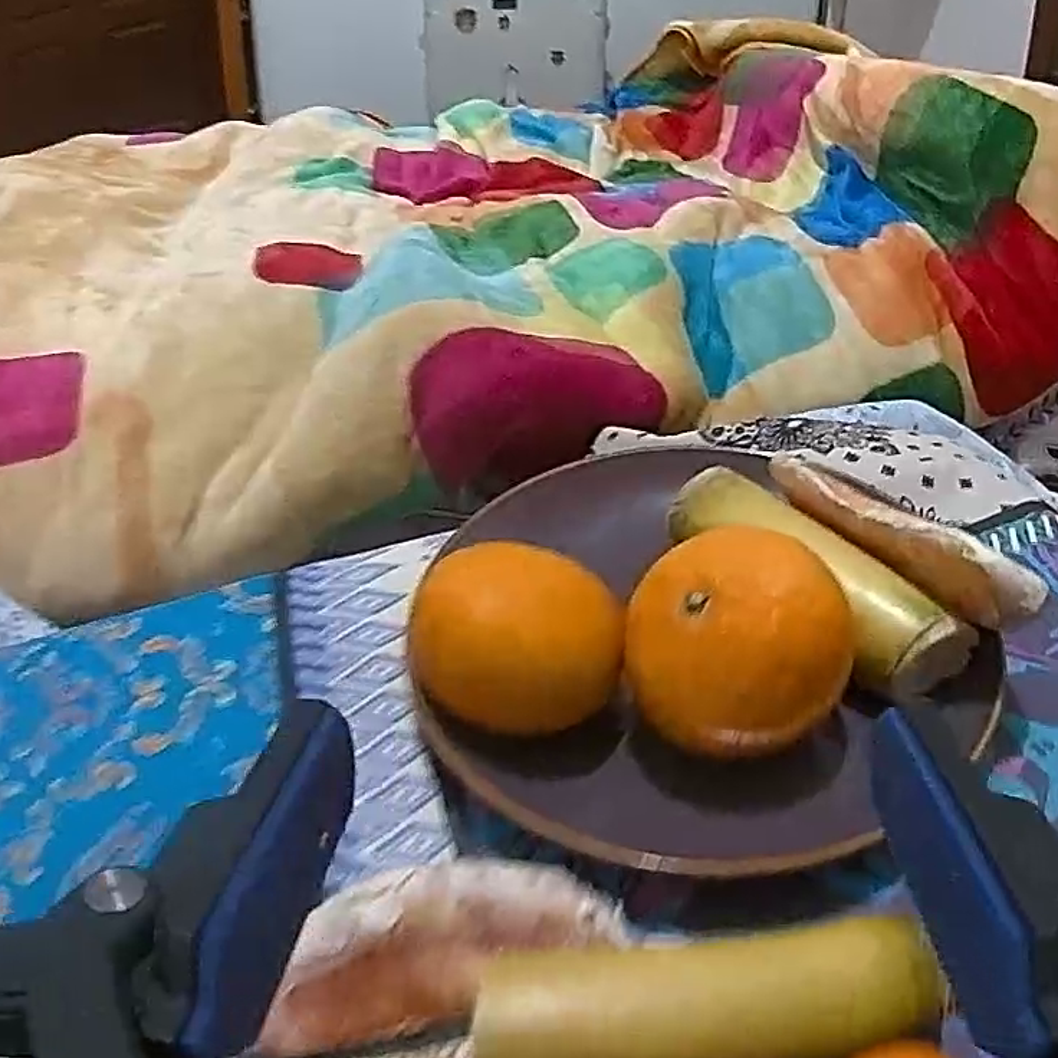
To spot the patterned cloth at (112, 371) near the beginning of an edge-to-edge sweep of the photo, should the sweep begin at the left or right edge?
A) right
B) left
Answer:
B
Which way should I slide the crop box to centre the patterned cloth at (112, 371), left or right?
A) right
B) left
Answer:
B
